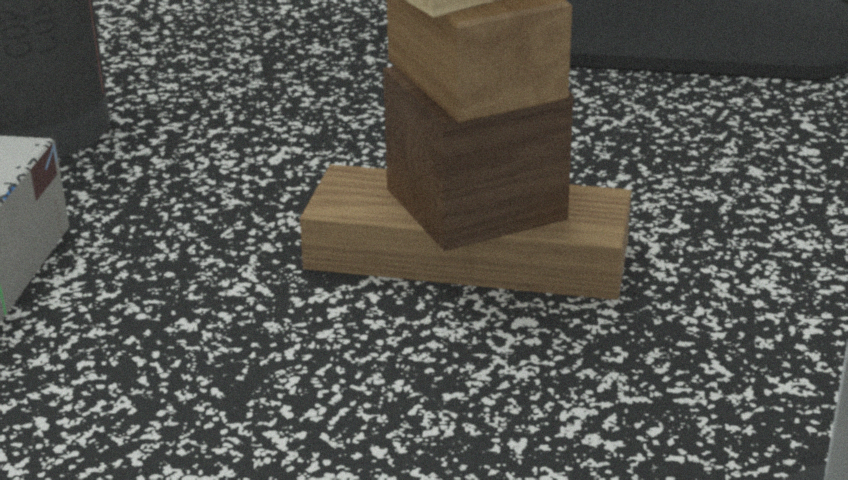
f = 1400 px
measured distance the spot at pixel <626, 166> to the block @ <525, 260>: 10 centimeters
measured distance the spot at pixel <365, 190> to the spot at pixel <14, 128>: 16 centimeters
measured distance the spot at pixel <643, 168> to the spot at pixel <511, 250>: 11 centimeters
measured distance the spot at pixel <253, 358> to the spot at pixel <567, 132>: 13 centimeters
